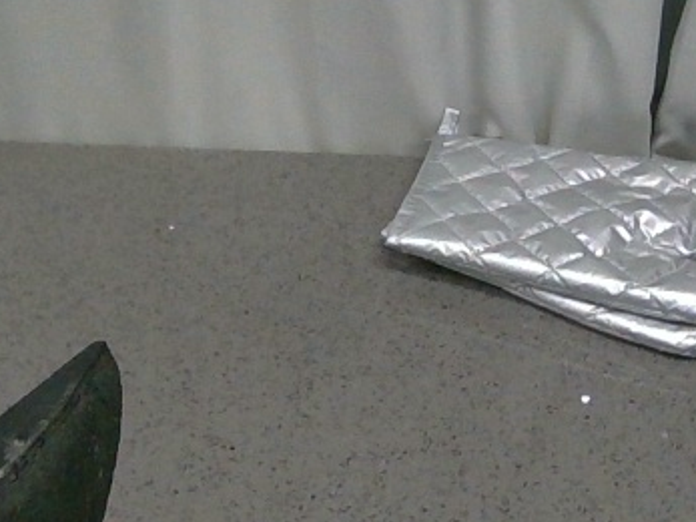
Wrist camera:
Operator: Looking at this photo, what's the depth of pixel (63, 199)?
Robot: Roughly 0.595 m.
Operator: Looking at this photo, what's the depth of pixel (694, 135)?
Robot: Roughly 0.613 m.
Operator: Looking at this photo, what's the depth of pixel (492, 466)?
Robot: Roughly 0.408 m.
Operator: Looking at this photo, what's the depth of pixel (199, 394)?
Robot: Roughly 0.445 m.
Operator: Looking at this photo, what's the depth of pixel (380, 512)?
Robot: Roughly 0.387 m.
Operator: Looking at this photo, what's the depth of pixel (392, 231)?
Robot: Roughly 0.508 m.
